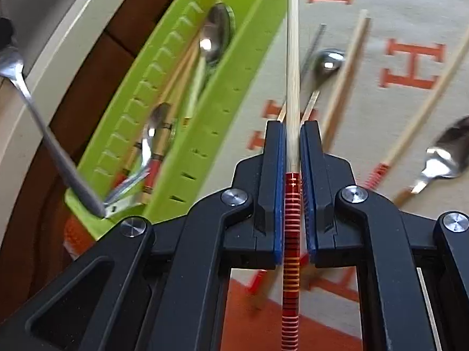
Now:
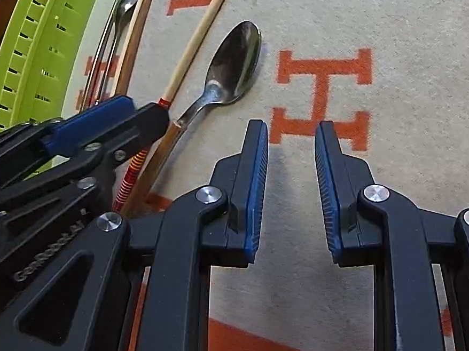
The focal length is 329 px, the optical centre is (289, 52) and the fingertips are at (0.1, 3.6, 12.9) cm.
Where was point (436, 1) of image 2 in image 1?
out of view
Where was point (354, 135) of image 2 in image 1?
out of view
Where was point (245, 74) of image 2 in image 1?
out of view
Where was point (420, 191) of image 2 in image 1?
out of view
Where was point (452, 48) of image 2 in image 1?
out of view
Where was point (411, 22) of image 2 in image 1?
out of view
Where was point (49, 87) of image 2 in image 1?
[220, 119]
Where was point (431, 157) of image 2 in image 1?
out of view
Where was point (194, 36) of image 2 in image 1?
[419, 115]
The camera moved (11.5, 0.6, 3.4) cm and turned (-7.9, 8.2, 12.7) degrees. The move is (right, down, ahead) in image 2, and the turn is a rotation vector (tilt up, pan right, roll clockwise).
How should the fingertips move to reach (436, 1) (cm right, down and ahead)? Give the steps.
In image 1: out of view, so can't triangulate
Depth by eye ≈ 14.1 cm
Right of the camera ≈ 6.9 cm
Down from the camera ≈ -2.4 cm
Offset = (right, down, depth) − fingertips = (6.9, -2.4, 14.1) − (0.1, 3.6, 12.9) = (6.8, -6.0, 1.2) cm
Between the fingers? no
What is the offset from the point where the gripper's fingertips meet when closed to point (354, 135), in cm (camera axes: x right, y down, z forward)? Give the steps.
In image 1: out of view, so can't triangulate
Depth by eye ≈ 13.3 cm
Right of the camera ≈ 2.7 cm
Down from the camera ≈ 3.5 cm
Offset = (right, down, depth) − fingertips = (2.7, 3.5, 13.3) − (0.1, 3.6, 12.9) = (2.6, -0.1, 0.4) cm
Between the fingers? maybe
